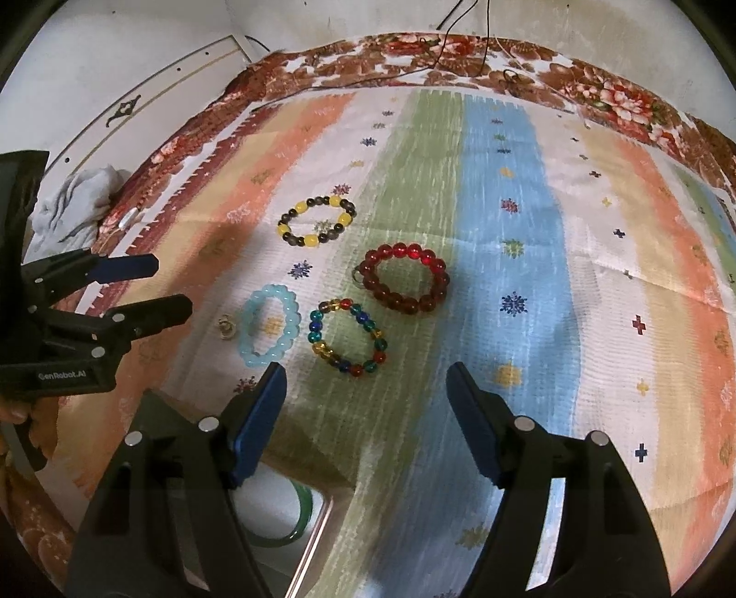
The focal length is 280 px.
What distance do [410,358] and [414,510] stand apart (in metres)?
0.110

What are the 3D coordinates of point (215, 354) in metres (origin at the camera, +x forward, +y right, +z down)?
(0.223, -0.137, 0.051)

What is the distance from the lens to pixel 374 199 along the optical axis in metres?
0.296

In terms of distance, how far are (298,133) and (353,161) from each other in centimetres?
16.2

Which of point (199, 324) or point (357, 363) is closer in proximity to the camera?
point (357, 363)

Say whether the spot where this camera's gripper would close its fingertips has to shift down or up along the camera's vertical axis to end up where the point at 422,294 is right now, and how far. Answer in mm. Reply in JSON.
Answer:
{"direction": "up", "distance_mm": 39}

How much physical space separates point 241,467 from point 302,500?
122 millimetres

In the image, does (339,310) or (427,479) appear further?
(339,310)

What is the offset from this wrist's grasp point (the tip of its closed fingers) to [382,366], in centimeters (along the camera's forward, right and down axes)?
(7.2, 1.0, 1.4)

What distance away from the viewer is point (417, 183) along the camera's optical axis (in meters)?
0.301

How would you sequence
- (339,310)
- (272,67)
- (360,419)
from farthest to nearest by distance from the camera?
(272,67), (339,310), (360,419)

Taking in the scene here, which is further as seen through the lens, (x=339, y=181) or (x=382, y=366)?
(x=339, y=181)

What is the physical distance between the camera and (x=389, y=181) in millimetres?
310

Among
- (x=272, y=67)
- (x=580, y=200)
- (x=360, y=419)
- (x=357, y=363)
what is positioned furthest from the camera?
(x=272, y=67)

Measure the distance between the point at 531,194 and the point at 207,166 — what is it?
537 mm

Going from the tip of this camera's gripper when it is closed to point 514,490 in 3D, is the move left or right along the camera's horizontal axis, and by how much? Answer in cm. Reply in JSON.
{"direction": "right", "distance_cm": 3.3}

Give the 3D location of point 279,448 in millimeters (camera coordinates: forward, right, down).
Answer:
(178, -65, 110)

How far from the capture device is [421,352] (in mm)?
202

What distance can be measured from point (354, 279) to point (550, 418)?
0.634 feet

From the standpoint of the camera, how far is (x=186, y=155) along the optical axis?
48.7 centimetres

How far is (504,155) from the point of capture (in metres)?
0.312

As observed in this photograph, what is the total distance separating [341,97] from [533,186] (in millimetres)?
439

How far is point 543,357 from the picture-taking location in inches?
7.06

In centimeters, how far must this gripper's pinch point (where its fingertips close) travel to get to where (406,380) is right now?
7.3

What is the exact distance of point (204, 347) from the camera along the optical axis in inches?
8.92

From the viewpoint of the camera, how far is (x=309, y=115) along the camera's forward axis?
460mm

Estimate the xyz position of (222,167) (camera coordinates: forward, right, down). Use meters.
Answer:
(0.412, -0.257, -0.230)
